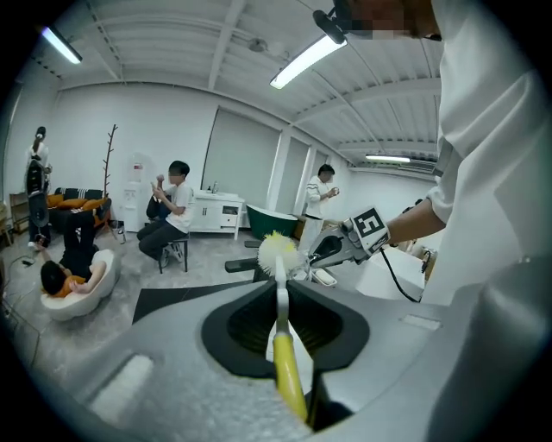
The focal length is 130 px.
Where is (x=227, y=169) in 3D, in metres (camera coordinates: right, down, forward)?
(-1.089, -1.009, 2.576)

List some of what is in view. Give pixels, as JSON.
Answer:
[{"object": "yellow handle", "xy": [288, 371]}]

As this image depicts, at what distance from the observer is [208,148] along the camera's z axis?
2256 millimetres

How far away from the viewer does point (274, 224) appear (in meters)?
2.69

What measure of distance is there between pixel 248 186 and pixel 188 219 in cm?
184.0

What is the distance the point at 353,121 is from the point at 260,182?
8.318ft

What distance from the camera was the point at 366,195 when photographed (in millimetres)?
4226

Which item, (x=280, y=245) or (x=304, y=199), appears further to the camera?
(x=304, y=199)

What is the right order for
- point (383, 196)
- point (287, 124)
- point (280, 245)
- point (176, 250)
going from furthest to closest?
point (383, 196), point (287, 124), point (176, 250), point (280, 245)

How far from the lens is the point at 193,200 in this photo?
4.435ft

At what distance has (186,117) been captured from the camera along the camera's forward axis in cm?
177.8

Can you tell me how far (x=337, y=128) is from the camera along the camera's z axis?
2696 millimetres

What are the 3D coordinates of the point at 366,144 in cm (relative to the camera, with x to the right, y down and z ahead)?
(235.5, -193.1, 281.3)

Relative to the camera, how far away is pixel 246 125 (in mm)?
2468

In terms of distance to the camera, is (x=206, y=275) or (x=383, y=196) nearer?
(x=206, y=275)

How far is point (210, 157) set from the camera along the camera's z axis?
91.98 inches

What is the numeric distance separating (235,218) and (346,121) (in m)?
3.12

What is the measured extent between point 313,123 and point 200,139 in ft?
8.54
